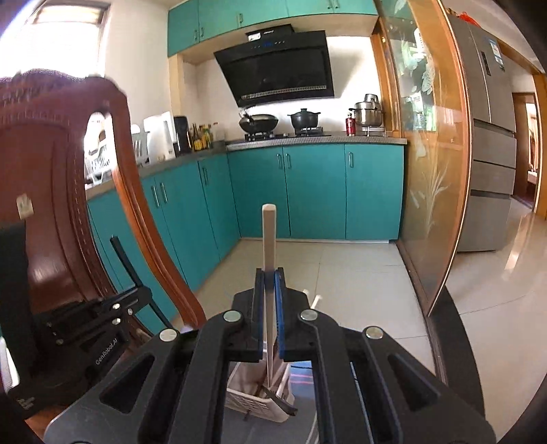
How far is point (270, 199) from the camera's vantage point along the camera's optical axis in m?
1.546

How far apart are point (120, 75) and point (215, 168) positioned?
1096mm

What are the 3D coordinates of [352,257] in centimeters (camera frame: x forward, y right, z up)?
(136.6, 56.8, -24.1)

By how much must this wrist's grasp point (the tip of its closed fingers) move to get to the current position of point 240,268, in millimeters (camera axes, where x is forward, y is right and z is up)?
(1265, -202, -276)

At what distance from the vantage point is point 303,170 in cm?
139.6

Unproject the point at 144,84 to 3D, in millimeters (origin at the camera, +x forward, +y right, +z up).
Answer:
(1191, -1010, 1109)

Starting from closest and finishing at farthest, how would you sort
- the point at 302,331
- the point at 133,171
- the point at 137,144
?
1. the point at 302,331
2. the point at 133,171
3. the point at 137,144

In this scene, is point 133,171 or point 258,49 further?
point 258,49

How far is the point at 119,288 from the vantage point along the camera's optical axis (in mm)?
652

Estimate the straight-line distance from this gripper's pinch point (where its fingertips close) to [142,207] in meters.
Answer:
0.256

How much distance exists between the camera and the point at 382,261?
127.3 cm

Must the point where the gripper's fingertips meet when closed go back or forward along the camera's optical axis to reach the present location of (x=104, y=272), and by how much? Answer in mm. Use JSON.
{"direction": "forward", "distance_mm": 83}

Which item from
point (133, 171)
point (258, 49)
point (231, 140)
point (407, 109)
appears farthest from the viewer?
point (231, 140)

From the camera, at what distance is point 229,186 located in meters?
1.543

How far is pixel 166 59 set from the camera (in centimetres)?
132.5

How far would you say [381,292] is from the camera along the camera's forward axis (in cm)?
102.6

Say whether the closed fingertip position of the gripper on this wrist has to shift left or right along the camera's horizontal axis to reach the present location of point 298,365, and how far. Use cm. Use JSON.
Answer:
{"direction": "right", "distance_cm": 5.4}

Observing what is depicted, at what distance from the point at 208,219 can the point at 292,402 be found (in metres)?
1.158

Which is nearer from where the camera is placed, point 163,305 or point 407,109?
point 163,305

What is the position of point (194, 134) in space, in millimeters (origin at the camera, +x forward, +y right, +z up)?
(1704, -687, 799)

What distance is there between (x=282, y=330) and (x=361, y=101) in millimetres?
1979

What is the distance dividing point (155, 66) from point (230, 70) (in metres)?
0.684

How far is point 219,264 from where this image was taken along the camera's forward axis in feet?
4.768

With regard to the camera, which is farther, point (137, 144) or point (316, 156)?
point (316, 156)

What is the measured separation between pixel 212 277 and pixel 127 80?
1615 mm

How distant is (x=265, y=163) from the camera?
144.3 cm

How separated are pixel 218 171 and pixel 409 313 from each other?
145.8cm
